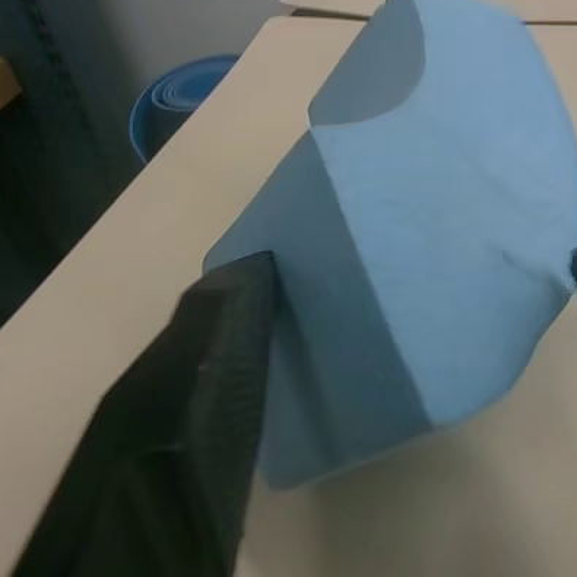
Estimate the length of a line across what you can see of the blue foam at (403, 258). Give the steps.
Physical span ≈ 5.1 cm
Edges: (275, 171), (534, 347)
Span in the image = √((534 - 275)² + (347 - 171)²) = 313 px
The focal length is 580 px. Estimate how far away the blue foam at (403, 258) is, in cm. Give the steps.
Distance = focal length · physical span / span in the image = 580 · 5.1 / 313 = 9.5 cm
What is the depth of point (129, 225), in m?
0.186
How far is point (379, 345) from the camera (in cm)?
8.4
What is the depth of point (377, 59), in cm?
13.3
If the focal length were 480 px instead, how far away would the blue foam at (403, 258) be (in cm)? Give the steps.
Distance = focal length · physical span / span in the image = 480 · 5.1 / 313 = 7.8 cm
